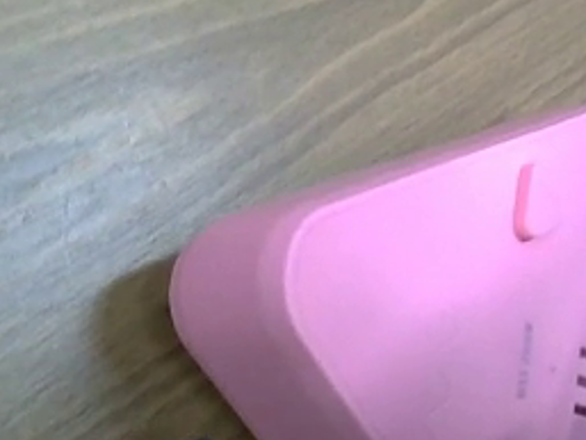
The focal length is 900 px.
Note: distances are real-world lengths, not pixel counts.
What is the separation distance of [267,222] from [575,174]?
8.0cm

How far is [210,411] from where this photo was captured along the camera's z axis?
180mm

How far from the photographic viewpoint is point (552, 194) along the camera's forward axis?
0.183m

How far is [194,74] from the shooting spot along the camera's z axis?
0.194 m

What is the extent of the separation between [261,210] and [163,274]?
3.8 cm

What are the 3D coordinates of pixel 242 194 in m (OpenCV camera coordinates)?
(-0.010, -0.005, 0.194)

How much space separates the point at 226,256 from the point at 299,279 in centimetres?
1.3

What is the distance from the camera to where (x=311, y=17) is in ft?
0.693

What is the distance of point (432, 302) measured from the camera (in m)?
0.157

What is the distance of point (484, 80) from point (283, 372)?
12.1 centimetres

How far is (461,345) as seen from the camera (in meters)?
0.161

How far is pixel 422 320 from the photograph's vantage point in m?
0.155

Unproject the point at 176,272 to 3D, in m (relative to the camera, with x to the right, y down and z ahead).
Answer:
(-0.019, 0.009, 0.160)

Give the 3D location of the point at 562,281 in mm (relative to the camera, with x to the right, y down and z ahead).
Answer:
(56, 12, 183)

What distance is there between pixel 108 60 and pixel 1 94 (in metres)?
0.021

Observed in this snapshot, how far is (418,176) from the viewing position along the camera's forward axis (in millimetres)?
159

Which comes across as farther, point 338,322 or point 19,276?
point 19,276

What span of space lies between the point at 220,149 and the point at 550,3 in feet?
0.378

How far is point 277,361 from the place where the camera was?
0.466 feet

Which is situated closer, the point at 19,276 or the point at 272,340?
the point at 272,340
